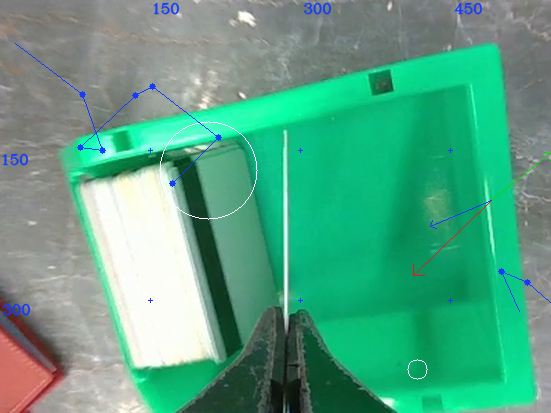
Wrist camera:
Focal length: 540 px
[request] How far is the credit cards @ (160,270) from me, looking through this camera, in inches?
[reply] About 8.8 inches
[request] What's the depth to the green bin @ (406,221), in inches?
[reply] About 10.0 inches
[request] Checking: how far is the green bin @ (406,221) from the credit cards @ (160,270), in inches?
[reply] About 4.5 inches
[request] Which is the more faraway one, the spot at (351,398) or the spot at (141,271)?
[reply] The spot at (141,271)
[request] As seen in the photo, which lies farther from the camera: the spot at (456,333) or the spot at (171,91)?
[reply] The spot at (171,91)
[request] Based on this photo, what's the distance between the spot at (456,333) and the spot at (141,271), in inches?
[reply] About 5.4 inches
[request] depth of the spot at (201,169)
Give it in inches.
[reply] About 9.0 inches
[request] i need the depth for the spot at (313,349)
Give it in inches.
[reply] About 4.3 inches
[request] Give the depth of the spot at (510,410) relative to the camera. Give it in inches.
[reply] About 10.4 inches
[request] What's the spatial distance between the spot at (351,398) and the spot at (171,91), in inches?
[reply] About 8.2 inches
